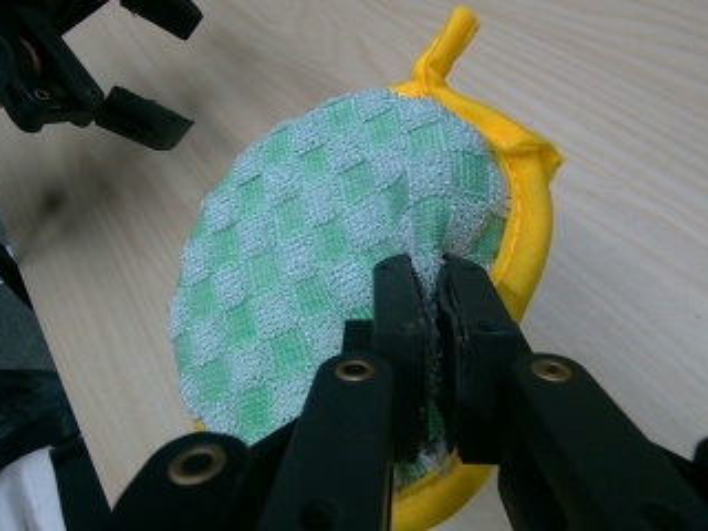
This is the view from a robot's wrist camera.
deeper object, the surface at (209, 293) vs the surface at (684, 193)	surface at (684, 193)
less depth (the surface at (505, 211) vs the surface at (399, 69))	surface at (505, 211)
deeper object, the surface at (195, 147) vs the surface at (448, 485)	surface at (195, 147)
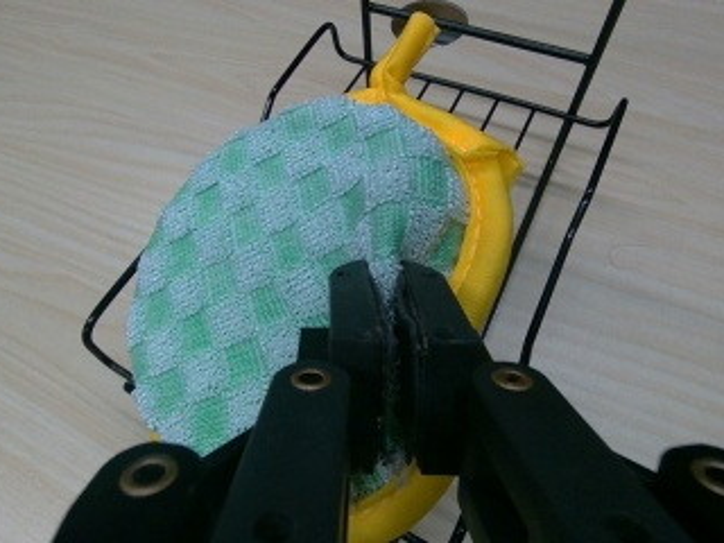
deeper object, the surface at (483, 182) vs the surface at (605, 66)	surface at (605, 66)
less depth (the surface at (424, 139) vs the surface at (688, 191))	surface at (424, 139)
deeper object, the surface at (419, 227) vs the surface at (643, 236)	surface at (643, 236)
